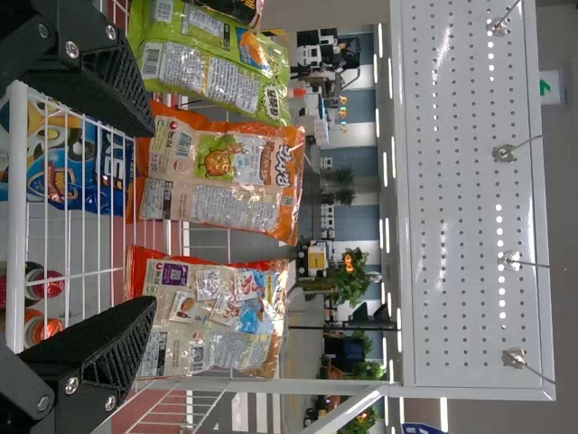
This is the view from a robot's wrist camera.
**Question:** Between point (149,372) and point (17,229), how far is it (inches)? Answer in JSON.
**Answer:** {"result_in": 9.5}

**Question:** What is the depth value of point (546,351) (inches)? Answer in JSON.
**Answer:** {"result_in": 18.3}

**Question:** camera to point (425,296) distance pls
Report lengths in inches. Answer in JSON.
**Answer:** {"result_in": 18.9}

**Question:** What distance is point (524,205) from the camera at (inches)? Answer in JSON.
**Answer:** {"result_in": 18.4}

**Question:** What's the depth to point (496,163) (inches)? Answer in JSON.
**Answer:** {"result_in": 18.8}

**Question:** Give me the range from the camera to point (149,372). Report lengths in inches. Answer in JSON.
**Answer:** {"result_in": 17.0}

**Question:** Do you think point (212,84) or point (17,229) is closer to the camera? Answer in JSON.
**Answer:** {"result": "point (17,229)"}

